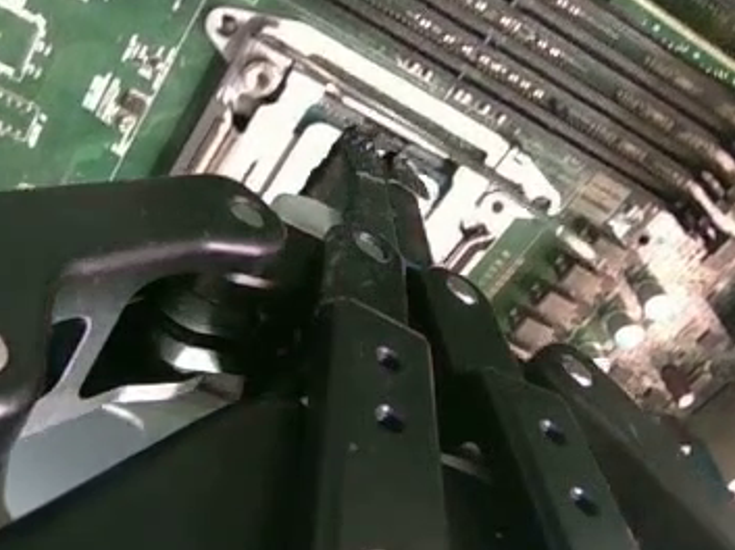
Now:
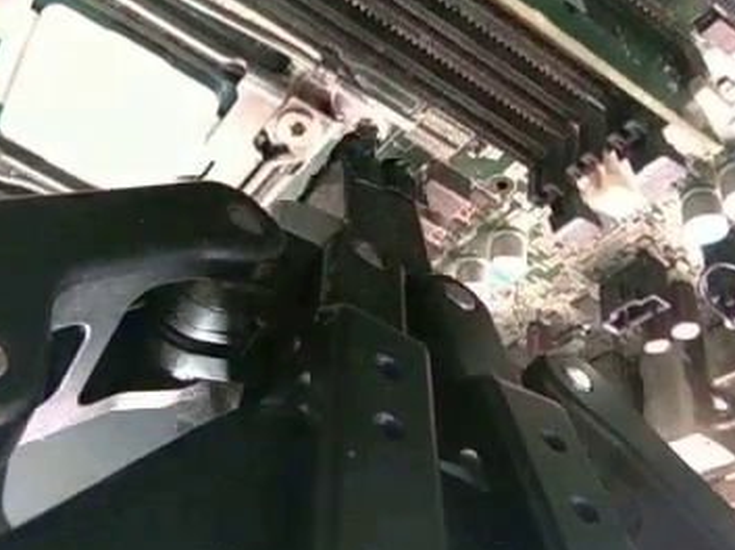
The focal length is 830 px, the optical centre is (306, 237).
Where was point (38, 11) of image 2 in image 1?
[299, 132]
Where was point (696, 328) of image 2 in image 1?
out of view
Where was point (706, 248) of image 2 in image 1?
out of view
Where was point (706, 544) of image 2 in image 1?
on the gripper
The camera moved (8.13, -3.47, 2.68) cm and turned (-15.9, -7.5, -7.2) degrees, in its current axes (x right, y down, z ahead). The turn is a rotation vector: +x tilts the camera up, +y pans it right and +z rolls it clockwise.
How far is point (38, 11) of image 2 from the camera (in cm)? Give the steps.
Same point in image 1: (299, 132)
Lens distortion: small
Without the rotation = (299, 132) rotated by (15.9, 7.5, 7.2) degrees = (442, -112)
Disparity in x = 442 - 38 = 404 px
Pixels from centre = 442 - 306 = 136 px
Depth = (focal length * move right - pixels from centre * move ahead) / disparity = (830 * 8.13 - 136 * 2.68) / 404 = (6747.9 - 364.48) / 404 = 6383.42 / 404 = 15.8 cm
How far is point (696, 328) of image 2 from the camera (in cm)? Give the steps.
Same point in image 1: out of view, so can't triangulate
Depth: about 18.1 cm
